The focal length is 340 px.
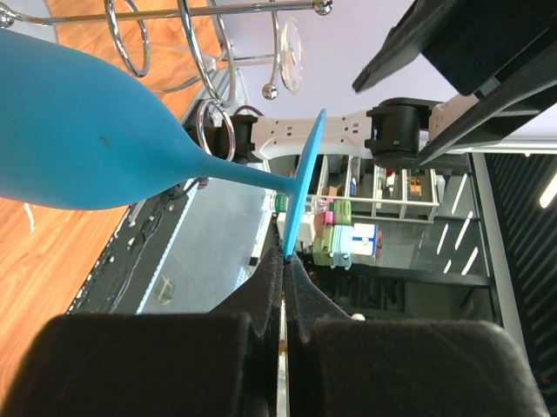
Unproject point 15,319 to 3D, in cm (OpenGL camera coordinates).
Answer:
(-27.5, -11.1, -34.4)

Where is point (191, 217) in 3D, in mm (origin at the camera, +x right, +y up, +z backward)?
(-183, -12, -678)

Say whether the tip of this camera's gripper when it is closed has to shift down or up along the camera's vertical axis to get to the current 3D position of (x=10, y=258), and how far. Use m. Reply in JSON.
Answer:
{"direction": "down", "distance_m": 0.029}

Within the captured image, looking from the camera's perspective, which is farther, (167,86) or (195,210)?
(195,210)

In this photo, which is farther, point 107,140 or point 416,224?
point 416,224

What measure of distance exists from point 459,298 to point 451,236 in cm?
89.1

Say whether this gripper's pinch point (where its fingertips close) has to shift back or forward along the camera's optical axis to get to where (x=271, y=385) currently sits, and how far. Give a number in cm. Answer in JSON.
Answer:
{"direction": "back", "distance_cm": 8.4}

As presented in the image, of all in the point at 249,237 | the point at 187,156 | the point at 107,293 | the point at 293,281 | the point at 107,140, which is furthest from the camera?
the point at 249,237

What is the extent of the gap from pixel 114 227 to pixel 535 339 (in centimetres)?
417.8

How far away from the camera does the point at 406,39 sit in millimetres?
150

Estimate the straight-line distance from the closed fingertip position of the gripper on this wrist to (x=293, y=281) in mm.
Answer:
46

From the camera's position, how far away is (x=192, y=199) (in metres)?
0.678

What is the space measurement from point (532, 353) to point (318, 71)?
12.892ft

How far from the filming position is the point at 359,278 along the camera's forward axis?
485.3cm

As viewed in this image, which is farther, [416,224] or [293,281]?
[416,224]

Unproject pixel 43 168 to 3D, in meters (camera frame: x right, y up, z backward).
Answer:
(-0.096, 0.017, -0.134)

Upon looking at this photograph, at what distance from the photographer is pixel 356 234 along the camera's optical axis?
4155 millimetres

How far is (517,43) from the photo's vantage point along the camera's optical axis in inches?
6.82

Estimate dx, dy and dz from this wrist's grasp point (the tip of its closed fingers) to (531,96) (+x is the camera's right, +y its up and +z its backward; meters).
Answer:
(0.126, 0.077, -0.021)

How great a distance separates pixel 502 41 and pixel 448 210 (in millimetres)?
4946

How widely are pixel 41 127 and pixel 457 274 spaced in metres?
4.736

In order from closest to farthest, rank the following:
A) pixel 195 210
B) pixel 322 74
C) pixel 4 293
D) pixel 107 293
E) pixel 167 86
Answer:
pixel 4 293, pixel 107 293, pixel 167 86, pixel 195 210, pixel 322 74

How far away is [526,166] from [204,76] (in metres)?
4.679

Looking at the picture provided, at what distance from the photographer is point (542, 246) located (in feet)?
11.264

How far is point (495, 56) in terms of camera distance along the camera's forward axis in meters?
0.181

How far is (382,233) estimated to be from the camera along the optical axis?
468.4 centimetres

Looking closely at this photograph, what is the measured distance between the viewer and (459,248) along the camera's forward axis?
4.388m
